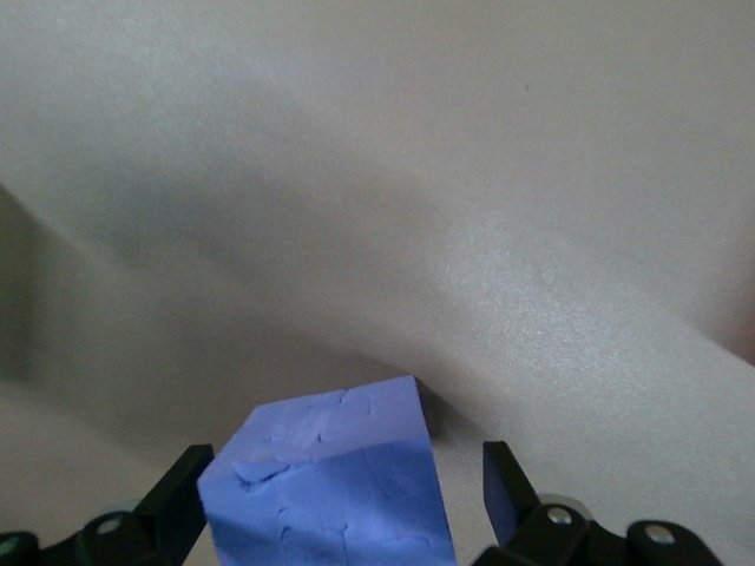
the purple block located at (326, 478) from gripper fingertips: 5 cm
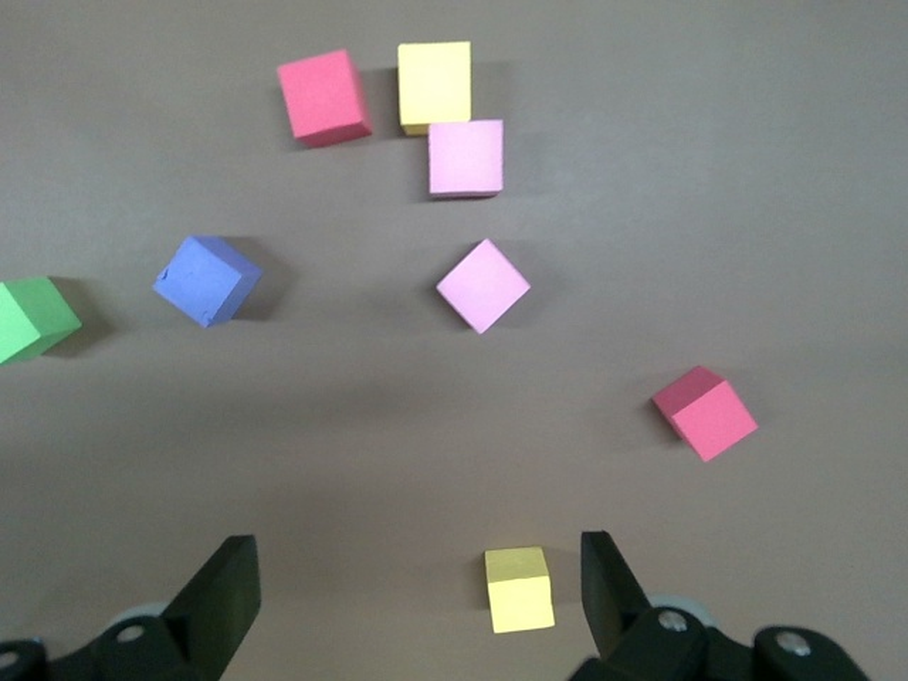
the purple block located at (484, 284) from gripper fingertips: 35 cm
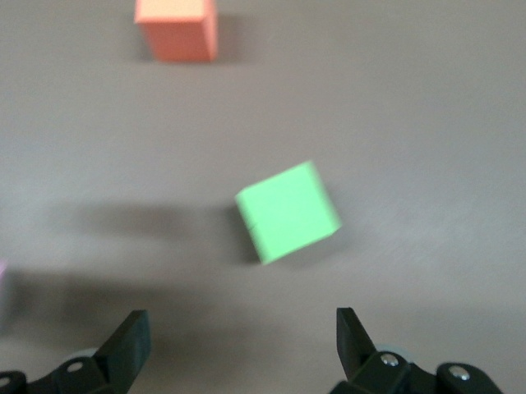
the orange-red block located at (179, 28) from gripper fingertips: 26 cm
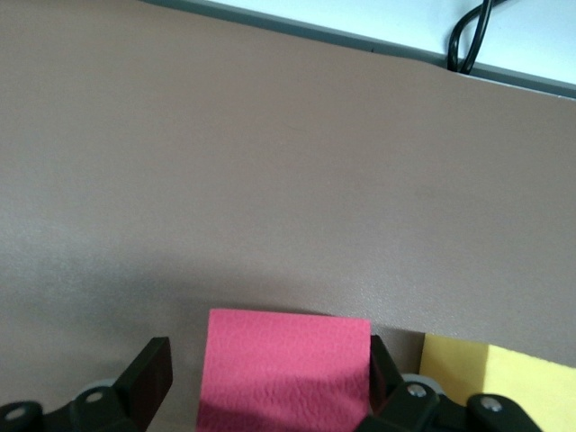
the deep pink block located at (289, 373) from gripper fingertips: 4 cm
